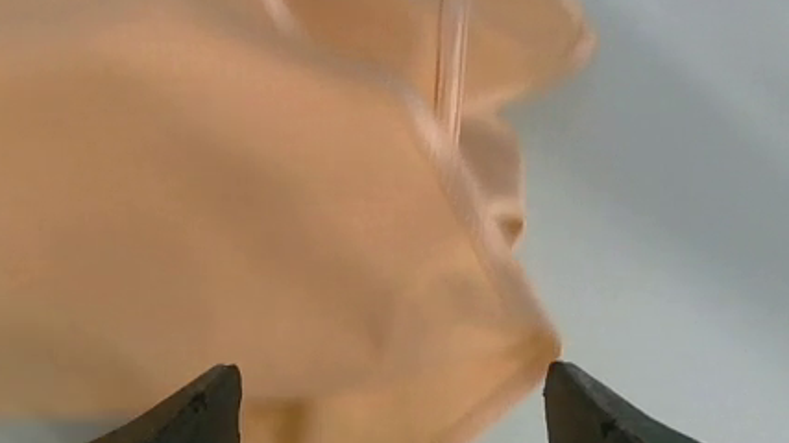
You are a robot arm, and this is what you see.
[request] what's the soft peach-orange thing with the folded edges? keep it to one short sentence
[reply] it's a piece of smooth cloth, maybe a garment.
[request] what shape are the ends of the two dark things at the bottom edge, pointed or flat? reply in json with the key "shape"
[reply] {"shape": "pointed"}
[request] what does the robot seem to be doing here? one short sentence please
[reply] it seems to be handling or reaching for a piece of fabric.
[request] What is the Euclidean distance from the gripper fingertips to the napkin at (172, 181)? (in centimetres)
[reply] Approx. 9.7cm.
